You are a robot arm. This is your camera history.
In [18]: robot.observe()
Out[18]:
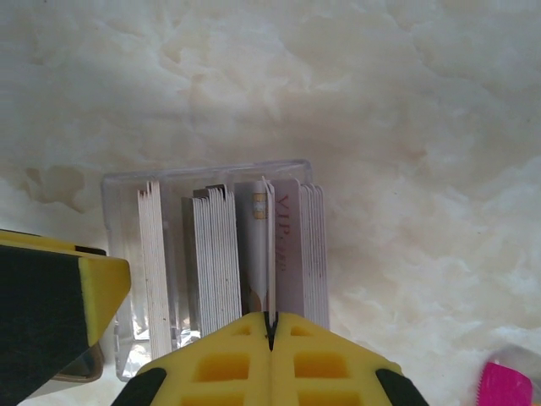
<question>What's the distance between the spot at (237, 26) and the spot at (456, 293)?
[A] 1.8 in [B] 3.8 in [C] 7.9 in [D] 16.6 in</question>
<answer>C</answer>
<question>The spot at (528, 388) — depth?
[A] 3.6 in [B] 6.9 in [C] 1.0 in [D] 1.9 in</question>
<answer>B</answer>
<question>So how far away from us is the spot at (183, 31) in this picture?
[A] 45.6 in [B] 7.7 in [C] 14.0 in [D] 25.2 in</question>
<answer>B</answer>
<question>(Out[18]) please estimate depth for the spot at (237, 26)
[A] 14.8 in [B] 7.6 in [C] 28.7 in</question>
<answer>B</answer>
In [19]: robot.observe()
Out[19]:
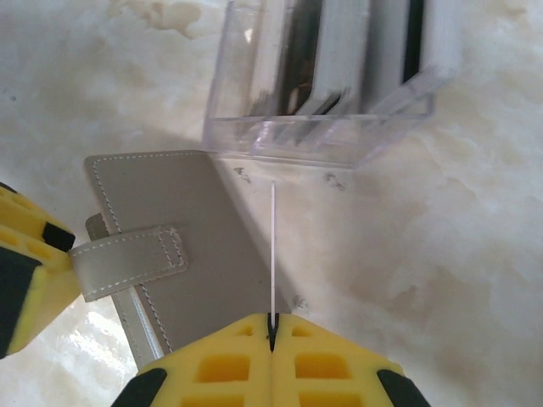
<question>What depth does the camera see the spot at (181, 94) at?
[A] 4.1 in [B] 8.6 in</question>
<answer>B</answer>
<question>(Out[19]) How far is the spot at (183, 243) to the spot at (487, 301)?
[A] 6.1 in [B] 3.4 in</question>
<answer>A</answer>
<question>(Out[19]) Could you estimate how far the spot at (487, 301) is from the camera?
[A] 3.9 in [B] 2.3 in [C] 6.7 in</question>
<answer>C</answer>
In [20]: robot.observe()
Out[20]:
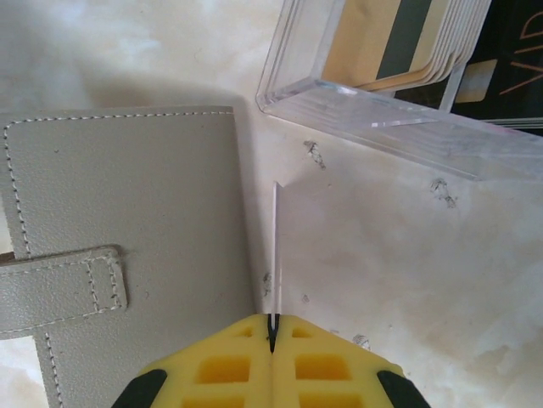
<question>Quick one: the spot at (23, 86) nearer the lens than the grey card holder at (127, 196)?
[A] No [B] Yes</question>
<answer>A</answer>
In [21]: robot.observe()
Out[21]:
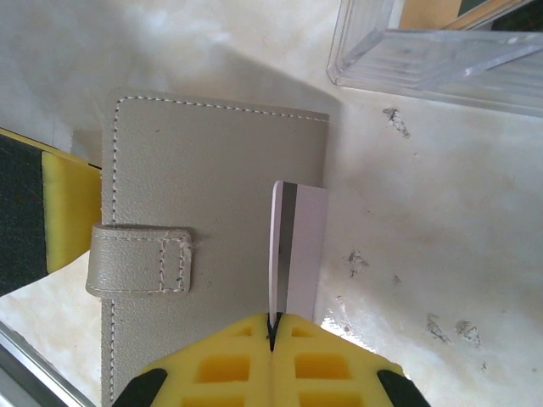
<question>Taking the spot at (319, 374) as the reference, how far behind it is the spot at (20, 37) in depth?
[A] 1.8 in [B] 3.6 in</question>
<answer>B</answer>
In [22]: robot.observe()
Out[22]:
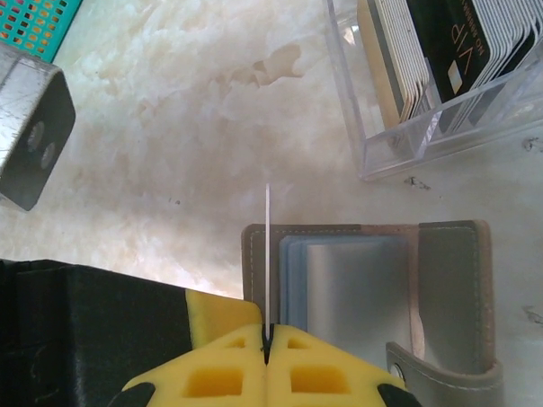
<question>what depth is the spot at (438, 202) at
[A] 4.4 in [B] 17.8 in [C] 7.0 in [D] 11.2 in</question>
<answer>C</answer>
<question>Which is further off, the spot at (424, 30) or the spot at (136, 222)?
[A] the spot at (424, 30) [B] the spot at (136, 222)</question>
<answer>B</answer>
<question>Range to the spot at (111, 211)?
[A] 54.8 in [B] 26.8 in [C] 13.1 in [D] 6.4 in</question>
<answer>C</answer>
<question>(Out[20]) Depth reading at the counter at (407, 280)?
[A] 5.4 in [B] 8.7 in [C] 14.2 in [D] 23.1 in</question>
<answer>A</answer>
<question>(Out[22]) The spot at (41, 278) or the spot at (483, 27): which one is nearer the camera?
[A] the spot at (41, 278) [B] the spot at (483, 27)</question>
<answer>A</answer>
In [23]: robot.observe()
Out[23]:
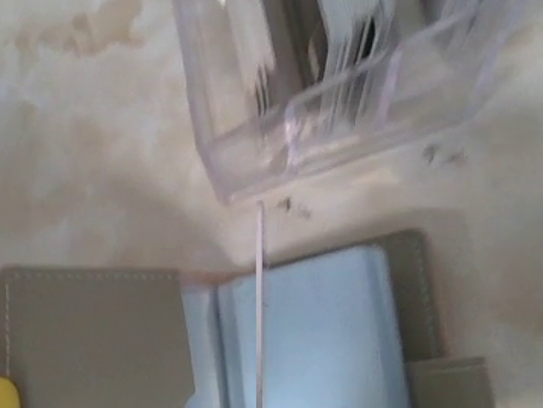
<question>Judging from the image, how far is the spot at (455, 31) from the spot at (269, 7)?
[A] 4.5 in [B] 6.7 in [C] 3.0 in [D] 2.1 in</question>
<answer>D</answer>
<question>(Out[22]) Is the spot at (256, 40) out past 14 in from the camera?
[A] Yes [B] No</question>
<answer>B</answer>
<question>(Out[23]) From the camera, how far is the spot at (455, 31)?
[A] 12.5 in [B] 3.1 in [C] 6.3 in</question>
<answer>C</answer>
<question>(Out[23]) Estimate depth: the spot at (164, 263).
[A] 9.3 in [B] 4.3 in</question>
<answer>A</answer>
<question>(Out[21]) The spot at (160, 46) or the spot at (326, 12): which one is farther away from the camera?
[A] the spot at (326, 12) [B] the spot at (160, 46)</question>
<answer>B</answer>
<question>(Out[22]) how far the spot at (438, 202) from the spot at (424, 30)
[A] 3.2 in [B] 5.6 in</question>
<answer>A</answer>
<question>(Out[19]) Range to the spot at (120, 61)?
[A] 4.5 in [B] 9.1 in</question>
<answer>B</answer>
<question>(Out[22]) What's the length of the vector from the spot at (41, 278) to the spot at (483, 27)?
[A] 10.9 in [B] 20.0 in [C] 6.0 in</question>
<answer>C</answer>
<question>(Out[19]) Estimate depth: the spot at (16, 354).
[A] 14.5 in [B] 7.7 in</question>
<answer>B</answer>
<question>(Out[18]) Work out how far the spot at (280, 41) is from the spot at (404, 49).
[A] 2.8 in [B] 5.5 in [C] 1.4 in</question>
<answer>A</answer>
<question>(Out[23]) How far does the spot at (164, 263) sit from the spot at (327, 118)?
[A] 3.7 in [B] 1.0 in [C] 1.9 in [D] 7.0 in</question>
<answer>A</answer>
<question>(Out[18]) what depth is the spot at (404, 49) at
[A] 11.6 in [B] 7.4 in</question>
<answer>B</answer>
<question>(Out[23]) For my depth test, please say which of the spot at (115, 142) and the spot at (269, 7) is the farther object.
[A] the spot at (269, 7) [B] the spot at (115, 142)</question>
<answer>B</answer>
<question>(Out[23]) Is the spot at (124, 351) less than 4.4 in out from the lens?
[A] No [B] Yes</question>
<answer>A</answer>
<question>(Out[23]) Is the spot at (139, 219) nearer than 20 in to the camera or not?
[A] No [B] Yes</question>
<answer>B</answer>
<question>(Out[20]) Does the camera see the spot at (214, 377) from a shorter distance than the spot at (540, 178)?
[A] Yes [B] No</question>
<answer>A</answer>
